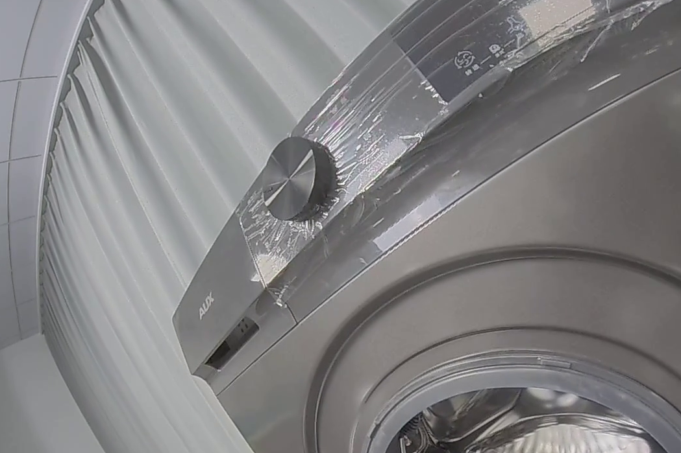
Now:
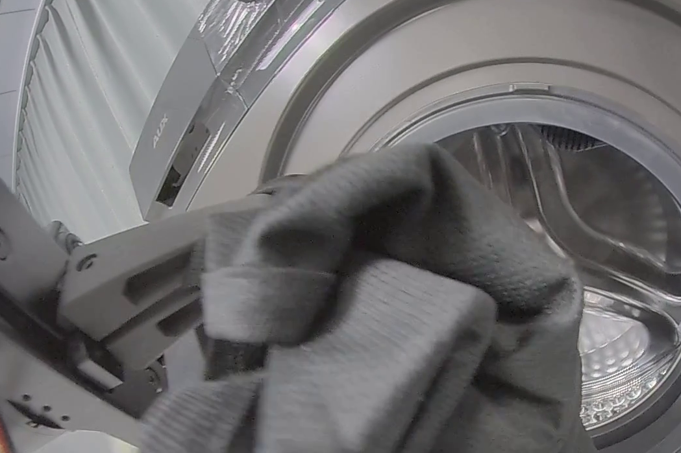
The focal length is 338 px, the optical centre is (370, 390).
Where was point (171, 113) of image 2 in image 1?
[217, 296]
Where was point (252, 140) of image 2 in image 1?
[302, 349]
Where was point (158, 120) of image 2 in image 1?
[203, 295]
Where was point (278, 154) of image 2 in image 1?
[326, 364]
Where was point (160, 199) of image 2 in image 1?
[210, 362]
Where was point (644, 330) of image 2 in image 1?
[645, 446]
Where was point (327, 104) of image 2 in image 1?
[372, 334]
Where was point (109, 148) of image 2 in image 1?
[134, 231]
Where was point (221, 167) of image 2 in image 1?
[271, 360]
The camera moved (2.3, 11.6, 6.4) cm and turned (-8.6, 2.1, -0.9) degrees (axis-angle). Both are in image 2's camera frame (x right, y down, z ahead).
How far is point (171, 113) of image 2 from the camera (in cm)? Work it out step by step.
Same point in image 1: (217, 296)
Lens distortion: too large to triangulate
Estimated depth ≈ 23.0 cm
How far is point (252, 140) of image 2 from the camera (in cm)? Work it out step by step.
Same point in image 1: (302, 349)
Lens distortion: too large to triangulate
Estimated depth ≈ 22.0 cm
